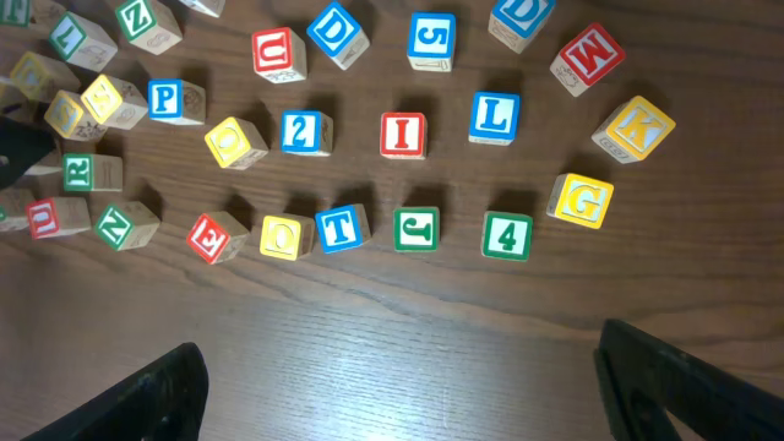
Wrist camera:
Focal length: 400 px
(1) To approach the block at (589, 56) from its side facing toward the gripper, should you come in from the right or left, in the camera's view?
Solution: left
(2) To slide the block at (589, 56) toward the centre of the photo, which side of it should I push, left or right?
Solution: right
